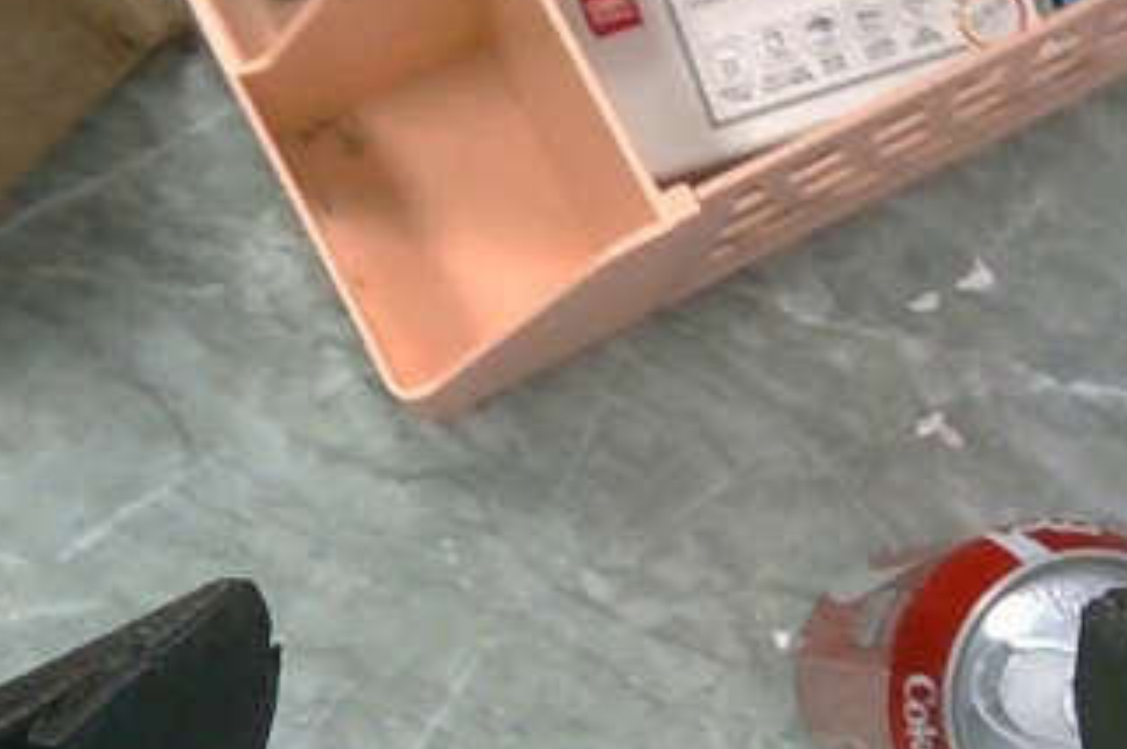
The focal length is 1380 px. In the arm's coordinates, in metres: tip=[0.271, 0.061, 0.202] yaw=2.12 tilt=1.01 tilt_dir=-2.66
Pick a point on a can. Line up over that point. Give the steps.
Can: pixel (936, 659)
Where the gripper would land: (627, 603)
Offset right in the image ≈ 0.049 m
Offset up in the image ≈ -0.010 m
Image right, in the arm's axes = (cos(yaw), sin(yaw)) = (cos(2.12), sin(2.12)) = (-0.522, 0.853)
Image up, in the arm's axes = (-sin(yaw), cos(yaw)) = (-0.853, -0.522)
Move = offset right · image right + offset up · image up = 0.049 · (-0.522, 0.853) + (-0.010) · (-0.853, -0.522) = (-0.017, 0.047) m
Goal = tip + move = (0.271, 0.061) + (-0.017, 0.047) = (0.254, 0.108) m
Distance to move = √((-0.017)² + 0.047²) = 0.050 m
Lined up to begin with (within 0.02 m)? 0.050 ≥ 0.02, so no
